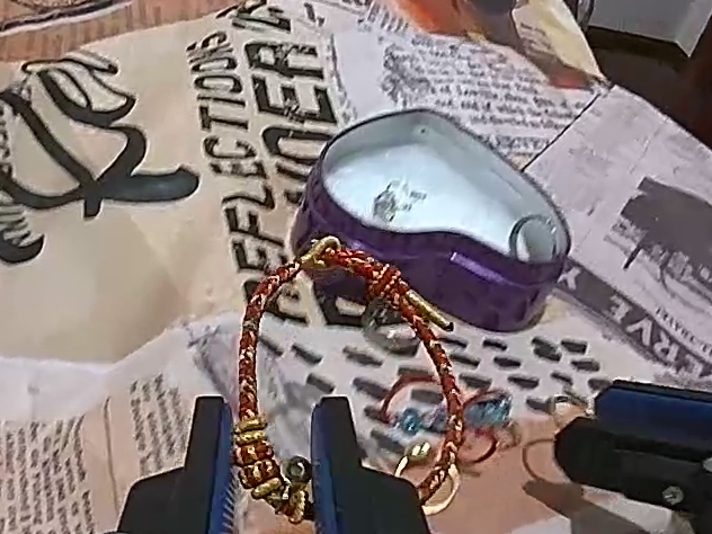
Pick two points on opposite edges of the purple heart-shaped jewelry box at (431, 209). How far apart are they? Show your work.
Actual span ~ 9.7 cm
Opposite edges: (317, 160), (563, 267)
Apparent span = sqrt((563 - 317)**2 + (267 - 160)**2) = 268 px
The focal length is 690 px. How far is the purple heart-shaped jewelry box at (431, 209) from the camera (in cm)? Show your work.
Distance from the camera = focal length * actual span / apparent span = 690 * 9.7 / 268 = 25.0 cm
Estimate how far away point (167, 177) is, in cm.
27.1
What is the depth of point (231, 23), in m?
0.383
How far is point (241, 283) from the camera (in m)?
0.227
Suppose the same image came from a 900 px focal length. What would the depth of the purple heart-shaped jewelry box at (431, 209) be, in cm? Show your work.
Distance from the camera = focal length * actual span / apparent span = 900 * 9.7 / 268 = 32.6 cm
